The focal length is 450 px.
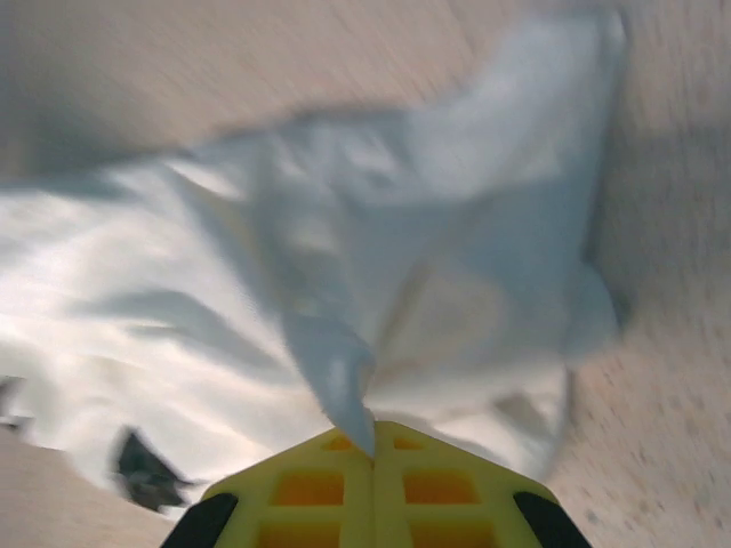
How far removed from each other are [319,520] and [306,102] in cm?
24.0

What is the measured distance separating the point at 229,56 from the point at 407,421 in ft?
0.857

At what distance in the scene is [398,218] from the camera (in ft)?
0.673

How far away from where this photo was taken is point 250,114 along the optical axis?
281mm

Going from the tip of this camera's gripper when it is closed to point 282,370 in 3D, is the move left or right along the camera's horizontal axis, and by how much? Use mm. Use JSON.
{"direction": "left", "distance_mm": 42}

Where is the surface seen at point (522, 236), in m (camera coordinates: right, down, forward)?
(0.061, -0.016, 0.176)

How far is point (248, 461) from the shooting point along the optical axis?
22.2 centimetres

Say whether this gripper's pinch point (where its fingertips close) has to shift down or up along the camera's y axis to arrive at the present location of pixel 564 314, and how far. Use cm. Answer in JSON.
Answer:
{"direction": "up", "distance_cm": 2.1}

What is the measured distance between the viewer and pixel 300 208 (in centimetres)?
23.1

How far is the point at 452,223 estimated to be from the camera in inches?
7.55

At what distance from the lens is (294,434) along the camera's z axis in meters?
0.212

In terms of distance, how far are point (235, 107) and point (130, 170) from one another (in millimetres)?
76

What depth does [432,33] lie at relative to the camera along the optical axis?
0.716 feet

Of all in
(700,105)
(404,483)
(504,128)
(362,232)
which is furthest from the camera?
(362,232)

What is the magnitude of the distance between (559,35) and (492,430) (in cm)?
16.4

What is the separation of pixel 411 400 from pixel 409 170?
0.339 feet

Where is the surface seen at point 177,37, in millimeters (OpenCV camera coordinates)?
(-142, -181, 332)

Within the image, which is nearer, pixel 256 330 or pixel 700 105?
pixel 700 105

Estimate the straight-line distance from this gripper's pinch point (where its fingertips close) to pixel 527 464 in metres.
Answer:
0.105

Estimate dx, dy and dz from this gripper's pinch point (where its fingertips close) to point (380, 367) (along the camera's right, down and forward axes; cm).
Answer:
(0.4, 0.3, 9.8)

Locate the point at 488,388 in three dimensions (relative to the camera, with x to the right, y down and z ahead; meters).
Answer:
(0.048, 0.043, 0.176)

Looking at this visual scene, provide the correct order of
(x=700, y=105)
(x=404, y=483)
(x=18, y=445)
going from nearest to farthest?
(x=404, y=483) → (x=700, y=105) → (x=18, y=445)

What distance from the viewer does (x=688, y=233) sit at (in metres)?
0.156

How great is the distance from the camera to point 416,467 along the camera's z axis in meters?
0.072

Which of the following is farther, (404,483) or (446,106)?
(446,106)

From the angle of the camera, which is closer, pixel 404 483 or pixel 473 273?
pixel 404 483

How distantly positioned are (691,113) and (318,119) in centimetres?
17.3
